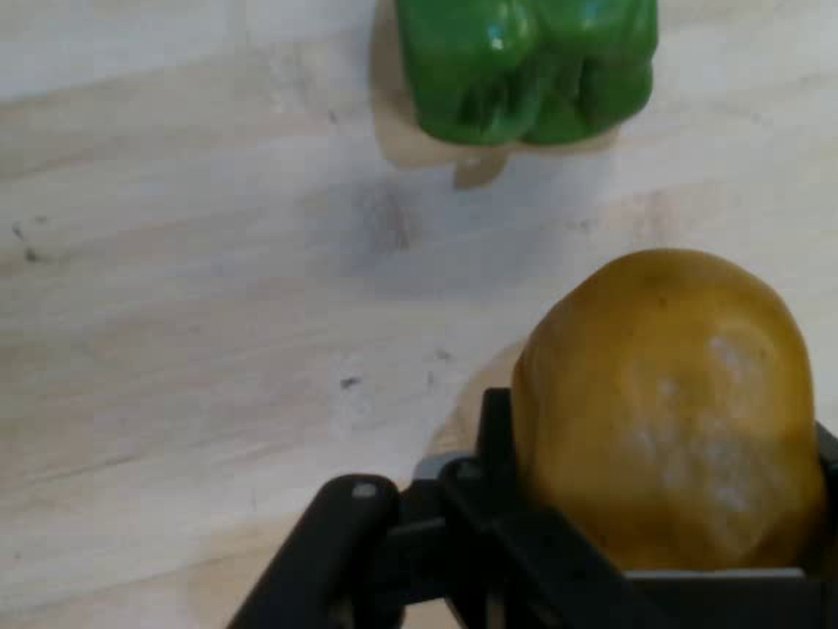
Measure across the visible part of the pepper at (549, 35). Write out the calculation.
Actual span ≈ 6.4 cm
Edge pixels: (399, 35), (657, 35)
Span in the image = 657 - 399 = 258 px
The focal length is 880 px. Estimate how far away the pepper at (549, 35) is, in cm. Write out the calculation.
Distance = focal length * actual span / span in the image = 880 * 6.4 / 258 = 21.8 cm
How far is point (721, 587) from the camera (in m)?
0.109
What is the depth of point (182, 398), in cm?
25.2
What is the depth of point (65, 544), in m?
0.243
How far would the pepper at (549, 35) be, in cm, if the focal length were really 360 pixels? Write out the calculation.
Distance = focal length * actual span / span in the image = 360 * 6.4 / 258 = 8.9 cm
